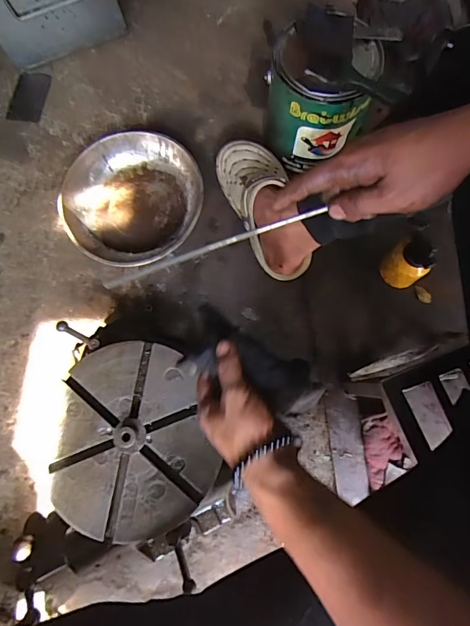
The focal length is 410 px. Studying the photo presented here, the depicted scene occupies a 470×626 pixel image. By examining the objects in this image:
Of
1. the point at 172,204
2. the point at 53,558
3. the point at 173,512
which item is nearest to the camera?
the point at 173,512

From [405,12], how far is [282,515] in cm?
107.3

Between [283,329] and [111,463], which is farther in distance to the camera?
[283,329]

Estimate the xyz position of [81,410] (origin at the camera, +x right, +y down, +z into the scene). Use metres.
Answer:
(-0.209, 0.131, 0.568)

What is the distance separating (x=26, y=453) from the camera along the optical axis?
2.246ft

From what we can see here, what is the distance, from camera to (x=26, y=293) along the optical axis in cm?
75.0

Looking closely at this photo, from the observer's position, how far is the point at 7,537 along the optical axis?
2.181ft

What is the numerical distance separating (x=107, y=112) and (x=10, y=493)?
0.747m

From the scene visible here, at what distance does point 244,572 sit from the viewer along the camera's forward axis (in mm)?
435

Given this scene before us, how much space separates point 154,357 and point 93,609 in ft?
0.970

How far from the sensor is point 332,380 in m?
0.665

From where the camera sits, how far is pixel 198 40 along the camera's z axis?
894 millimetres

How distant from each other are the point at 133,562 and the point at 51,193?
26.53 inches

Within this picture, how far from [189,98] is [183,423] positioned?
0.687 meters

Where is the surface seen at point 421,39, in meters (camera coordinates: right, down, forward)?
(0.414, -0.609, 0.848)

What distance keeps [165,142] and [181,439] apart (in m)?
0.532

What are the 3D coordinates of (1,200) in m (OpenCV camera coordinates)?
(-0.476, -0.231, 0.806)

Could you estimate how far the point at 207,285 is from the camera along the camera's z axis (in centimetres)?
73.1

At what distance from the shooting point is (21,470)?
2.233 feet

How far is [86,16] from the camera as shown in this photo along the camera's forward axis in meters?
0.836

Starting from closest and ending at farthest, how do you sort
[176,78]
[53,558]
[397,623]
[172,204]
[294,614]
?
[397,623]
[294,614]
[53,558]
[172,204]
[176,78]

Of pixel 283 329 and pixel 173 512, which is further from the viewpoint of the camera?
pixel 283 329

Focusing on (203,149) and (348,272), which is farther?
(203,149)
